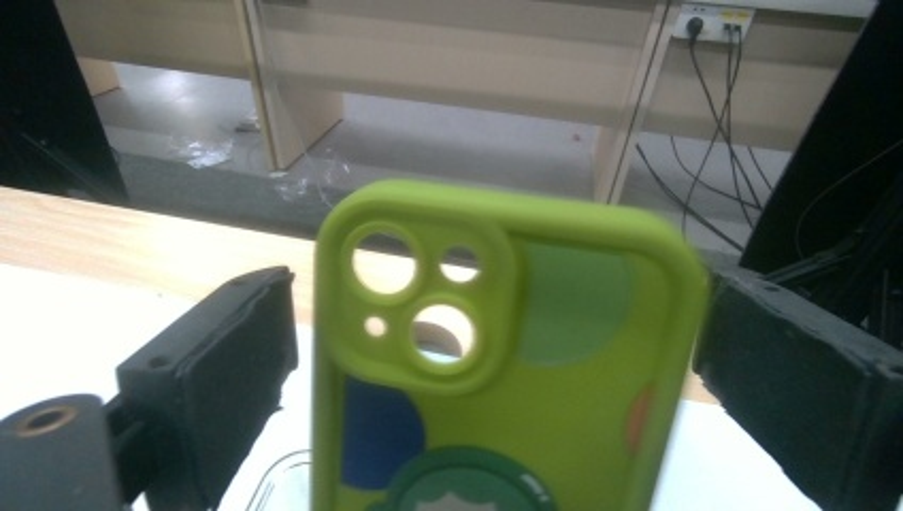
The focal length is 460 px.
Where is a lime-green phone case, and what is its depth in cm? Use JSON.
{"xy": [501, 363], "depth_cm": 8.3}
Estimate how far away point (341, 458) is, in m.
0.093
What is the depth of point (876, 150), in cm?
92.5
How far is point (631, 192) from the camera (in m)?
1.746
